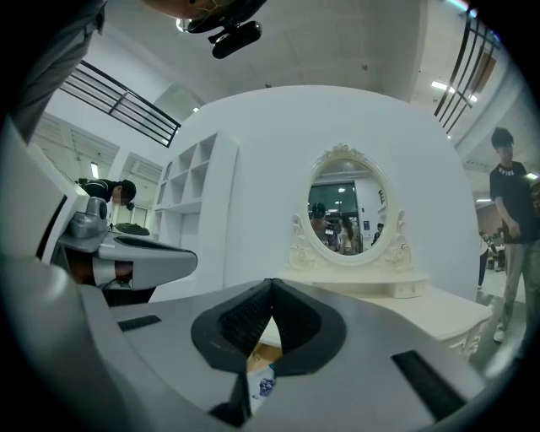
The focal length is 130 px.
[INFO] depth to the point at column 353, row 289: 46 cm
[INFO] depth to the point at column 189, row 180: 92 cm
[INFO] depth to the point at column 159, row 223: 109 cm
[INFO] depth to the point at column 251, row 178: 91 cm
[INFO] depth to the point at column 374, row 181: 58 cm
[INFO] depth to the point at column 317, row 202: 69 cm
